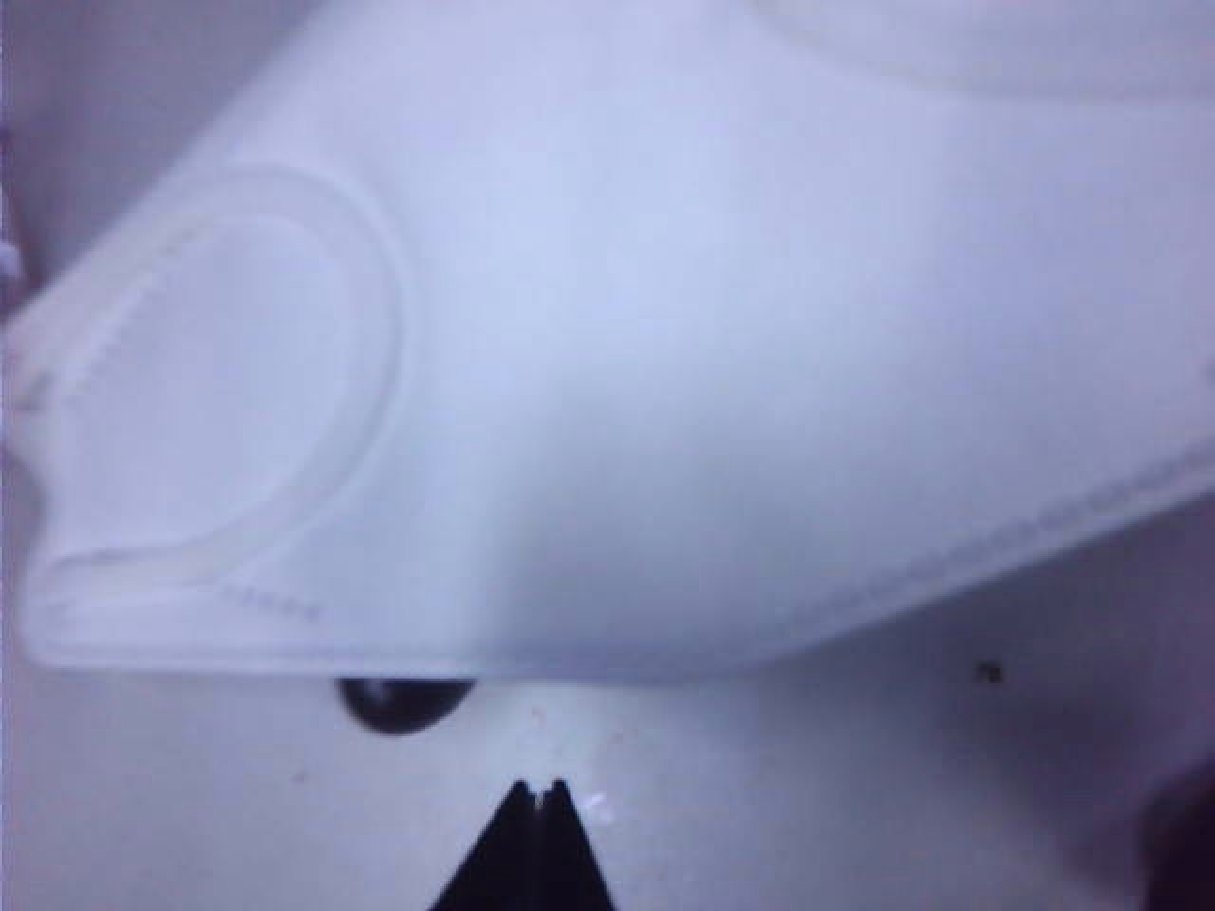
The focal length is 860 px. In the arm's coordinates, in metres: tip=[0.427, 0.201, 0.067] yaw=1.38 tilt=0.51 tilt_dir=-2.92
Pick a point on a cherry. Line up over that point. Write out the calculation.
Cherry: pixel (403, 701)
Where the gripper would land: (604, 693)
Gap right in the image ~ -0.021 m
Gap up in the image ~ 0.004 m
Image right, in the arm's axes = (cos(yaw), sin(yaw)) = (cos(1.38), sin(1.38)) = (0.190, 0.982)
Image up, in the arm's axes = (-sin(yaw), cos(yaw)) = (-0.982, 0.190)
Move = gap right * image right + gap up * image up = -0.021 * (0.190, 0.982) + 0.004 * (-0.982, 0.190) = (-0.008, -0.020) m
Target = tip + move = (0.427, 0.201) + (-0.008, -0.020) = (0.419, 0.181) m
Distance to move = sqrt((-0.008)**2 + (-0.020)**2) = 0.022 m
Lined up already (within 0.02 m)? 0.022 >= 0.02, so no
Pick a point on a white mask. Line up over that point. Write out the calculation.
White mask: pixel (627, 363)
Where the gripper would land: (604, 693)
Gap right in the image ~ 0.003 m
Gap up in the image ~ 0.047 m
Image right, in the arm's axes = (cos(yaw), sin(yaw)) = (cos(1.38), sin(1.38)) = (0.190, 0.982)
Image up, in the arm's axes = (-sin(yaw), cos(yaw)) = (-0.982, 0.190)
Move = gap right * image right + gap up * image up = 0.003 * (0.190, 0.982) + 0.047 * (-0.982, 0.190) = (-0.046, 0.012) m
Target = tip + move = (0.427, 0.201) + (-0.046, 0.012) = (0.381, 0.213) m
Distance to move = sqrt((-0.046)**2 + 0.012**2) = 0.048 m
Lined up already (within 0.02 m)? 0.048 >= 0.02, so no
